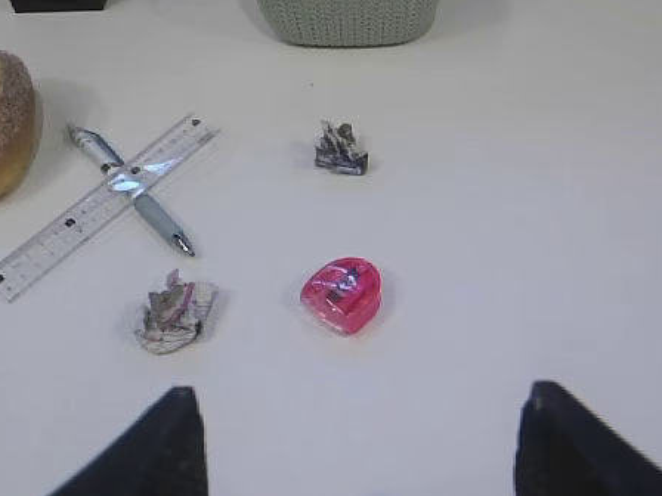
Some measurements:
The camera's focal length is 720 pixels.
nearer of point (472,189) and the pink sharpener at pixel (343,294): The pink sharpener at pixel (343,294)
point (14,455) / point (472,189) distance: 28.8 centimetres
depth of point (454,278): 40.3 centimetres
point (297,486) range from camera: 33.6 centimetres
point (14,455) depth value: 35.5 centimetres
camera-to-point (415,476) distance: 33.5 centimetres
